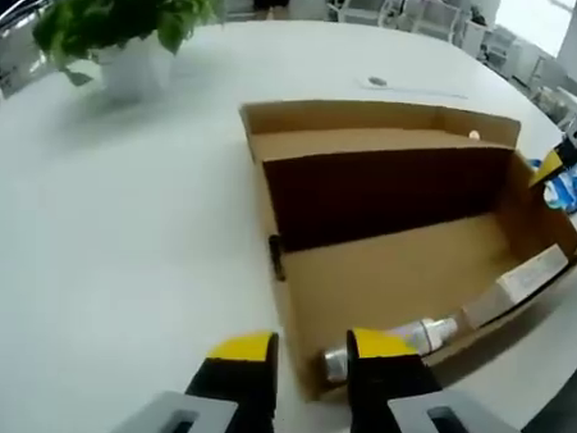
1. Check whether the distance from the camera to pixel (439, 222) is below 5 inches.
No
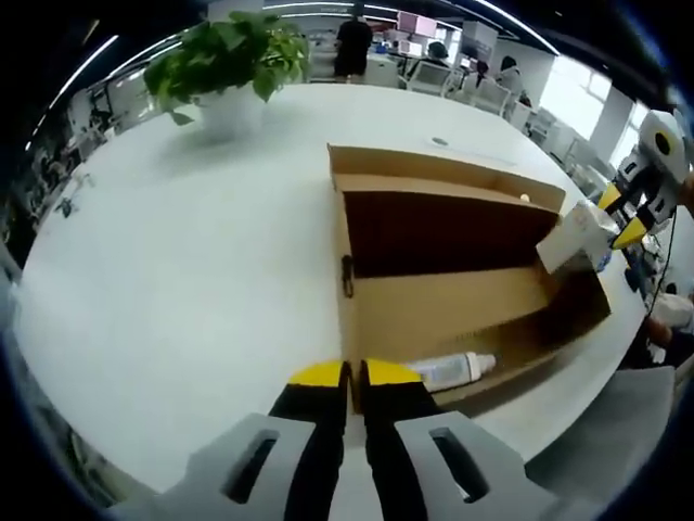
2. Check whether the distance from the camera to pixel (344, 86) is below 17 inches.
No
